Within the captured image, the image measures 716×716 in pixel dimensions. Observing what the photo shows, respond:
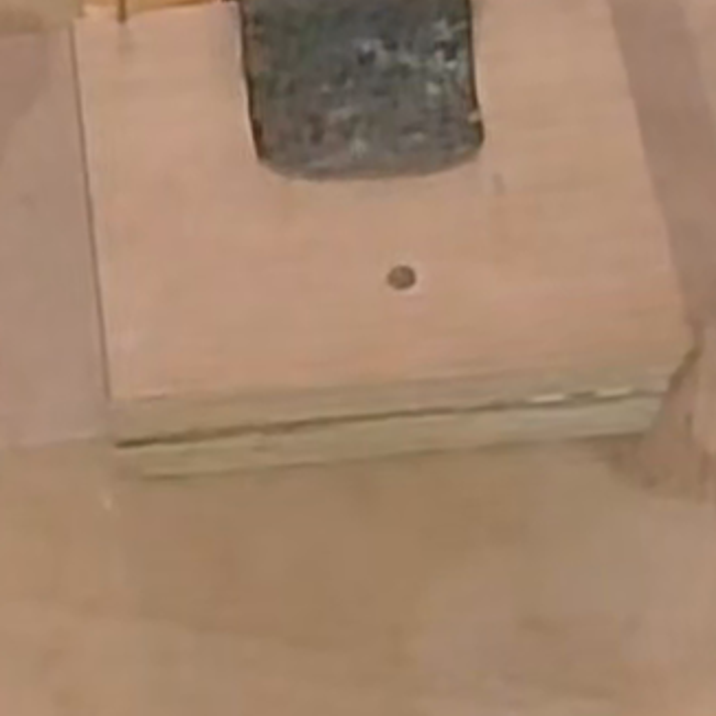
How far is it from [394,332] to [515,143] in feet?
0.11

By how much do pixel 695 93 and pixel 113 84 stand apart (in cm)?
10.0

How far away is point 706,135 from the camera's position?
0.29 m

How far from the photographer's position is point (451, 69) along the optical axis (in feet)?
0.82

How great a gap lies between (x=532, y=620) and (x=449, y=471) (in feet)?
0.08

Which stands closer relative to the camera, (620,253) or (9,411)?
(620,253)

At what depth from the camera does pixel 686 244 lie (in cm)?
28.3

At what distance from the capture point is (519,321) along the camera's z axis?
0.24m

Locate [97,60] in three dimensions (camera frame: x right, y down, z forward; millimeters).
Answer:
(-37, -42, 248)

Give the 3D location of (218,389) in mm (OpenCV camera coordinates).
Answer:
(-18, 4, 233)

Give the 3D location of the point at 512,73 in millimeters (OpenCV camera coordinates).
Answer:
(22, -40, 251)

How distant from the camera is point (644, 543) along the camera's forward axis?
0.864 ft

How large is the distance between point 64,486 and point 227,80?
0.07 m

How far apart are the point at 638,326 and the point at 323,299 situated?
4.1 cm

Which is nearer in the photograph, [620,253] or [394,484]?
[620,253]

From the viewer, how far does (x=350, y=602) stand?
0.848ft

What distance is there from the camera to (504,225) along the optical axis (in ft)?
0.79

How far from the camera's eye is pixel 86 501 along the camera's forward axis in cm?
26.0

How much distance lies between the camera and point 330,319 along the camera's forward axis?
0.777 feet
